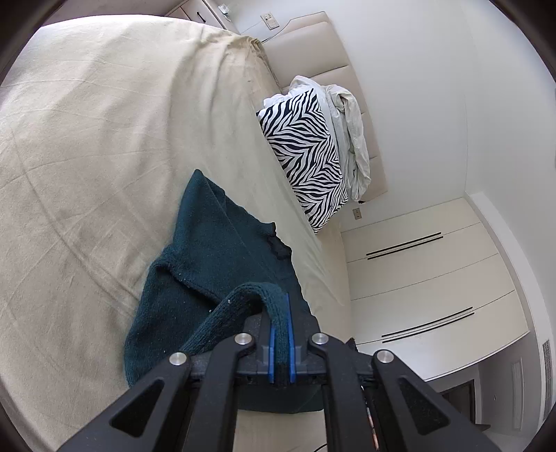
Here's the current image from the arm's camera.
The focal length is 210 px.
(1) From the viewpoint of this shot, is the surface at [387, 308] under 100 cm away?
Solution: No.
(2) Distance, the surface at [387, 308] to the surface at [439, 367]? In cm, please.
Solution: Looks like 87.2 cm.
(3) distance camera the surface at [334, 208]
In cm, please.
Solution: That's 98.2 cm.
